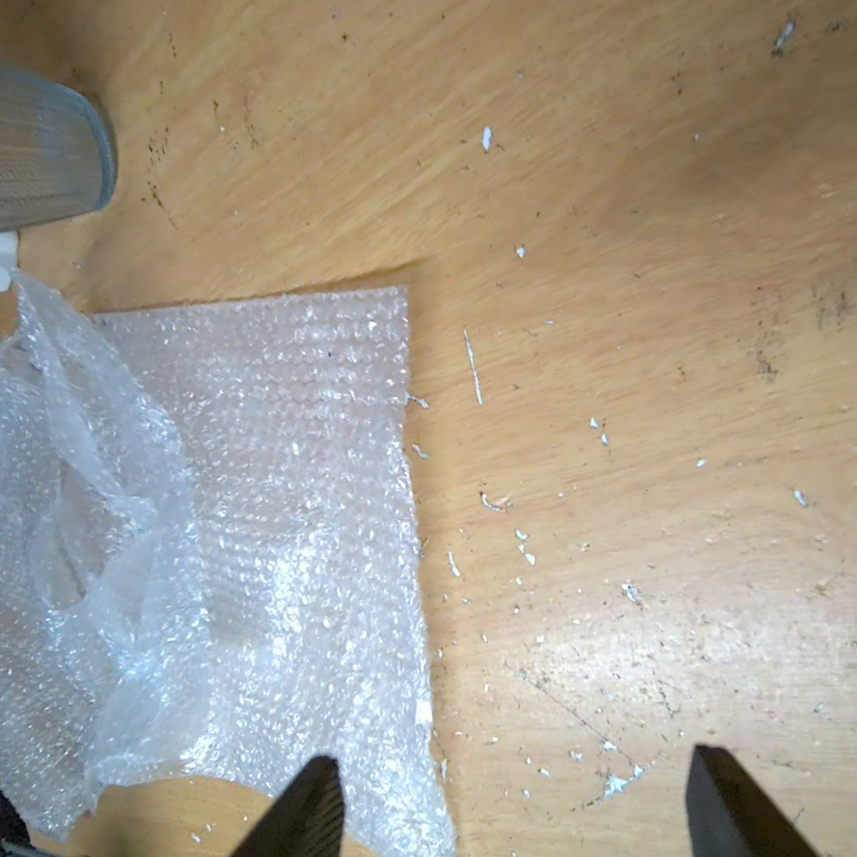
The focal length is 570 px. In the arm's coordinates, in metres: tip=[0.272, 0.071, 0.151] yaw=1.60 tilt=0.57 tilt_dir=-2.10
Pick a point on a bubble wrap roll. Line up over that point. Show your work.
Bubble wrap roll: at (168, 589)
Going straight down, the gripper lands at: (685, 542)
Error right in the image ≈ -0.323 m
Error up in the image ≈ -0.078 m
Image right, in the arm's axes = (cos(yaw), sin(yaw)) = (cos(1.60), sin(1.60)) = (-0.029, 1.000)
Image up, in the arm's axes = (-sin(yaw), cos(yaw)) = (-1.000, -0.029)
Move = error right × image right + error up × image up = -0.323 × (-0.029, 1.000) + (-0.078) × (-1.000, -0.029) = (0.087, -0.321) m
Goal = tip + move = (0.272, 0.071) + (0.087, -0.321) = (0.359, -0.250) m
Distance to move = √(0.087² + (-0.321)²) = 0.333 m
Lined up before the move (within 0.02 m)? 0.333 ≥ 0.02, so no
